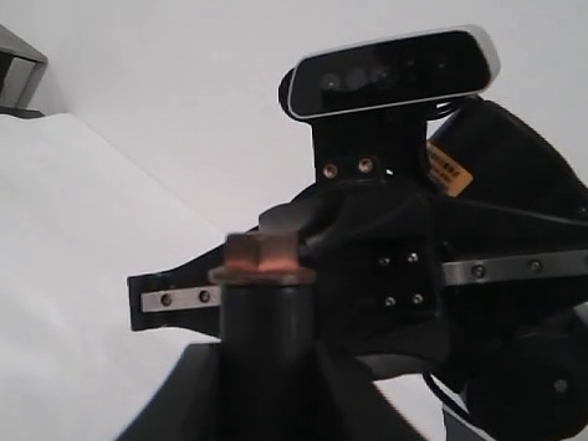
Input: Check whether the distance from the camera to the spot at (287, 137) exceeds 1000 mm. Return a boolean.
Output: false
Input: camera to the spot at (157, 336) distance pls
Output: 467 mm
Input: ok so the spot at (262, 437) and the spot at (507, 283), which one is further away from the camera in this shot
Output: the spot at (507, 283)
Input: how far away is the spot at (343, 313) from the spot at (378, 411)
Output: 78 mm
Input: Estimate the true distance between the spot at (507, 283) and the spot at (157, 336).
Output: 349 mm
Input: The spot at (343, 313) is further than the spot at (378, 411) by how much?
Output: 78 mm
